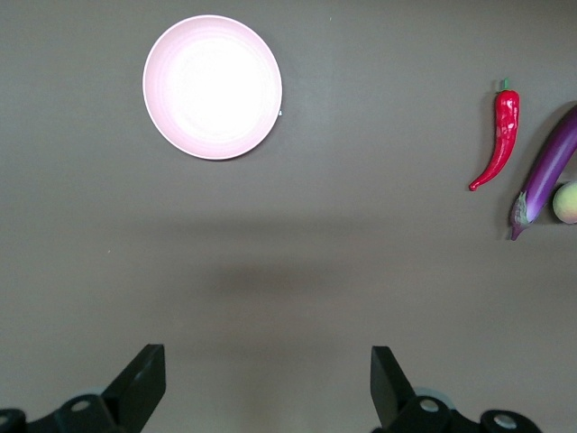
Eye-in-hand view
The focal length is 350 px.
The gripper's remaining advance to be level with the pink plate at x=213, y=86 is 36.9 cm.
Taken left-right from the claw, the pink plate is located 10.5 cm to the left.
